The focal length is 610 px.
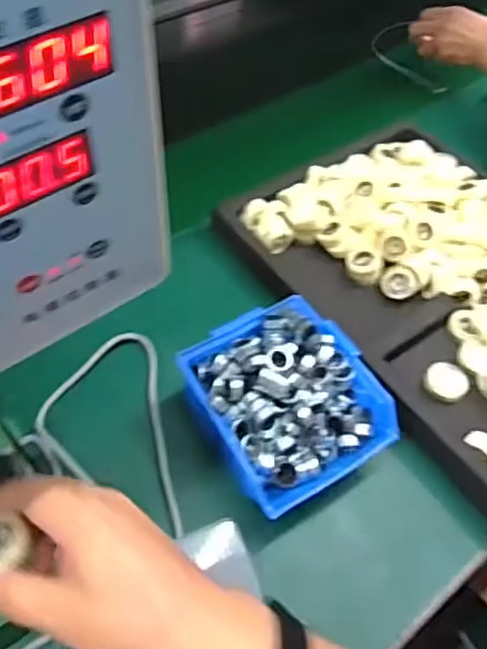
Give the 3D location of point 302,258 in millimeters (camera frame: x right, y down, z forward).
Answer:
(56, -72, 618)

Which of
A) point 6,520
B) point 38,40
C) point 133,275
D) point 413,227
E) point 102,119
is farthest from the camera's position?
point 413,227

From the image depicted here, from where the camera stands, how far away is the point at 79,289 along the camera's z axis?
0.796ft

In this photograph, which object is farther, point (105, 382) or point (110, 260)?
point (105, 382)

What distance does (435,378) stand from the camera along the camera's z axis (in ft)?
1.791

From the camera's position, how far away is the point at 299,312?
517 millimetres

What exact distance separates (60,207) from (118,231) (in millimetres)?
31

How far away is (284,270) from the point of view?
1.988 feet

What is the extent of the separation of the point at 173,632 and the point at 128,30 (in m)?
0.272

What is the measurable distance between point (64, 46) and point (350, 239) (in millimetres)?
481

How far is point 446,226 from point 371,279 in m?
0.094

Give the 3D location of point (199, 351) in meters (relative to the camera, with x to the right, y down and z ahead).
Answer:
(-0.037, 0.017, 0.491)

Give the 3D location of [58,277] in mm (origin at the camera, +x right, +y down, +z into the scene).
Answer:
(-71, -19, 227)

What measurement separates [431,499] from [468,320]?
162 mm

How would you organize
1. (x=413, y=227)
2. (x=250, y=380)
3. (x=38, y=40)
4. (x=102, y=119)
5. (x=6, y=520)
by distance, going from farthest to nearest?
(x=413, y=227), (x=250, y=380), (x=6, y=520), (x=102, y=119), (x=38, y=40)

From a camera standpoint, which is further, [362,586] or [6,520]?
[362,586]

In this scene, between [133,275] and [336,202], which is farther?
[336,202]

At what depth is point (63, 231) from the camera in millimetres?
211

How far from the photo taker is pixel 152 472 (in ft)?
1.626

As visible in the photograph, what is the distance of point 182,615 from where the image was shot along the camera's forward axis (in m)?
0.318

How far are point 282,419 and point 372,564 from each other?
0.119 metres

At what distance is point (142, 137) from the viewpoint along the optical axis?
198 millimetres

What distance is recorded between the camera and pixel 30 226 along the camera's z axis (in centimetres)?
20.0
